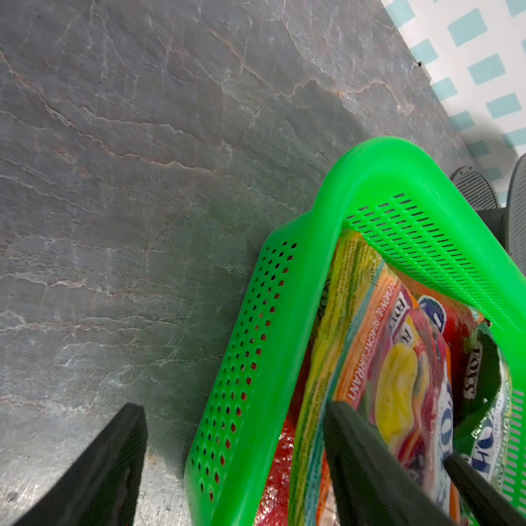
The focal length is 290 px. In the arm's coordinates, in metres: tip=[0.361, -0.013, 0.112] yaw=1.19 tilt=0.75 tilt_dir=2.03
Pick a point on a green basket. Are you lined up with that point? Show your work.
Green basket: pixel (385, 194)
Where the gripper would land if lowered straight down: (144, 353)
Gap right in the image ≈ 0.128 m
Gap up in the image ≈ 0.091 m
Image right, in the arm's axes = (cos(yaw), sin(yaw)) = (cos(1.19), sin(1.19)) = (0.372, 0.928)
Image up, in the arm's axes = (-sin(yaw), cos(yaw)) = (-0.928, 0.372)
Move = gap right × image right + gap up × image up = 0.128 × (0.372, 0.928) + 0.091 × (-0.928, 0.372) = (-0.037, 0.153) m
New position = tip + move = (0.361, -0.013) + (-0.037, 0.153) = (0.324, 0.140) m
Length of the move = √((-0.037)² + 0.153²) = 0.157 m
Lined up (within 0.02 m)? 0.157 ≥ 0.02, so no
